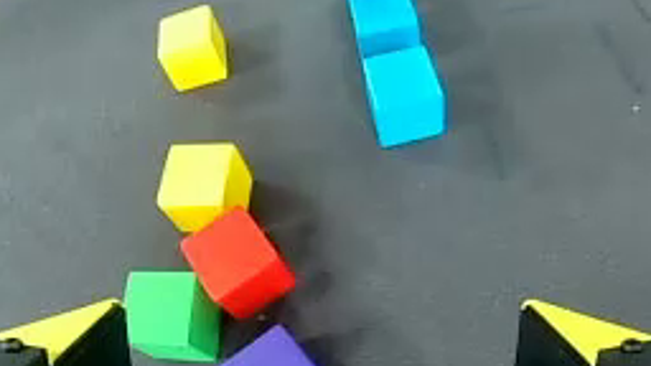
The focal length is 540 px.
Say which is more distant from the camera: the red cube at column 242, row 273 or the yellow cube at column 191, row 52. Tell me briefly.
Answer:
The yellow cube lies farther out.
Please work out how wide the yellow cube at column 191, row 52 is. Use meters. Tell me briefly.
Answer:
My estimate is 0.035 meters.
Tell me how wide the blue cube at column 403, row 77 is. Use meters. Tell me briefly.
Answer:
Somewhere near 0.032 meters.
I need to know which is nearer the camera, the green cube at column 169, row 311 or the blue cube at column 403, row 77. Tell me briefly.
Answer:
The green cube is closer.
